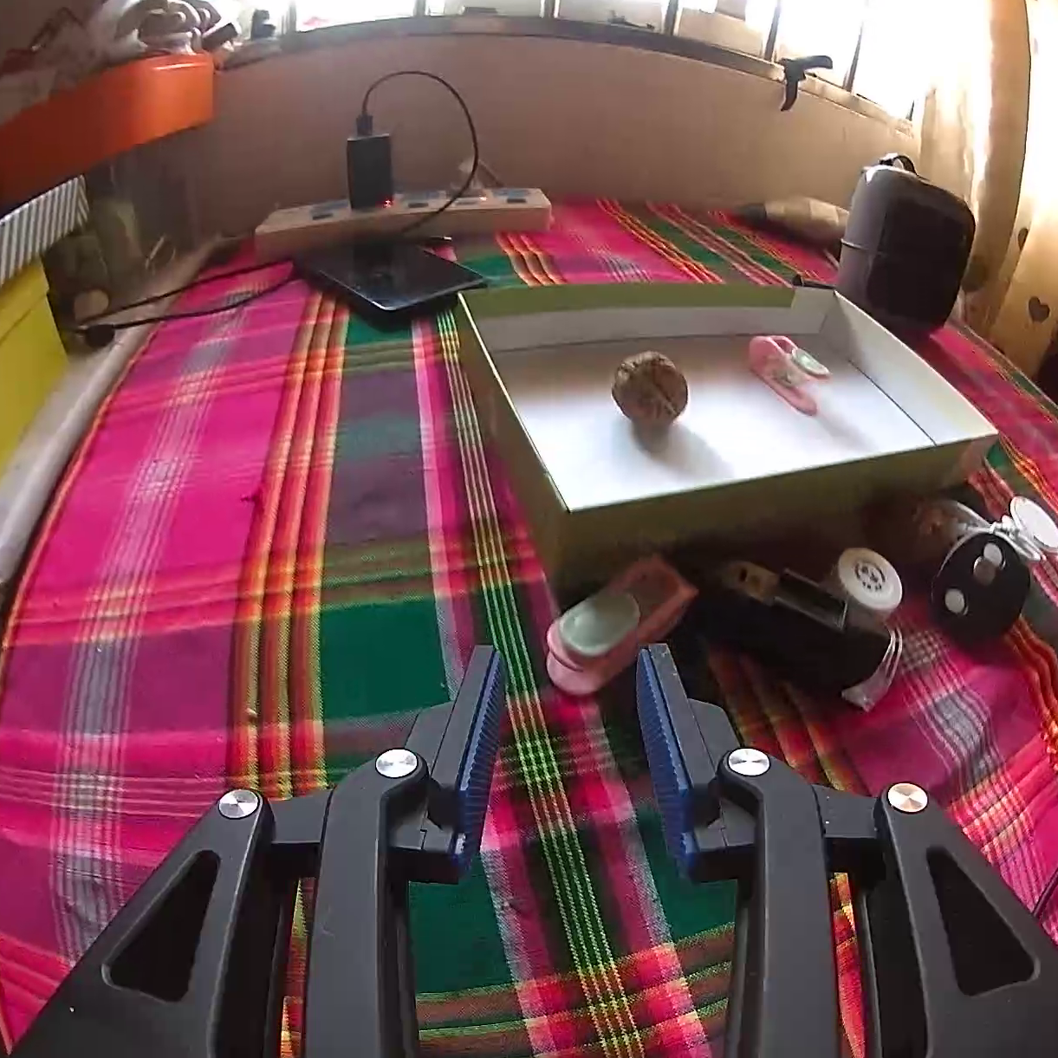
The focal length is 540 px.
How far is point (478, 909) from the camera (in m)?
0.102
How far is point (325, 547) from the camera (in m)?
0.169
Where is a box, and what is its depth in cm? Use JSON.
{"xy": [749, 479], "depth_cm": 15.8}
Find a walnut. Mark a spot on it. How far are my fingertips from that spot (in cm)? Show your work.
Where the fingertips would meet: at (568, 664), depth ≈ 13.1 cm
Walnut: at (648, 385), depth ≈ 20.9 cm
Ahead = object depth − fingertip depth = 20.9 − 13.1 = 7.8 cm
Right of the fingertips ≈ 3.2 cm
Down from the fingertips ≈ -9.1 cm
Total distance = √(ahead² + right² + down²) = √(7.8² + 3.2² + (-9.1)²) = 12.4 cm
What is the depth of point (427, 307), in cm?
28.3
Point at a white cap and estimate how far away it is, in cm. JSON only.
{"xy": [870, 580], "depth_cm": 15.8}
